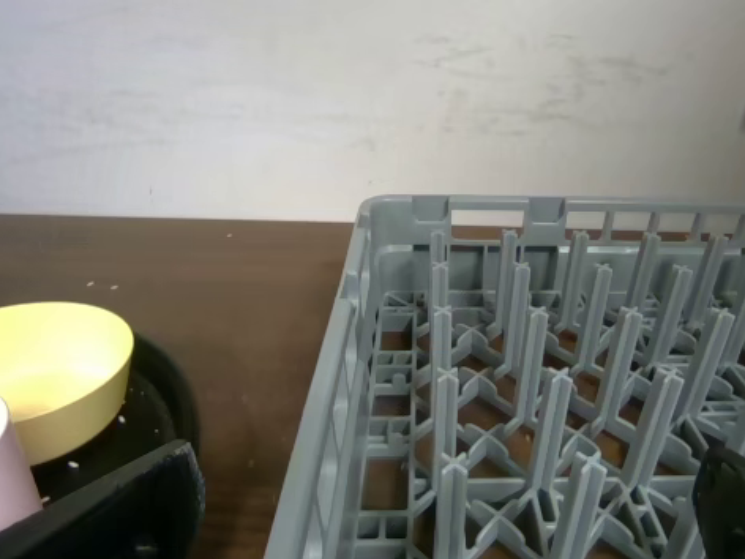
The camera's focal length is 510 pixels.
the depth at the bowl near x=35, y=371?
346mm.
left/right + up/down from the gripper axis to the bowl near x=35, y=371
277mm to the left and 127mm down.
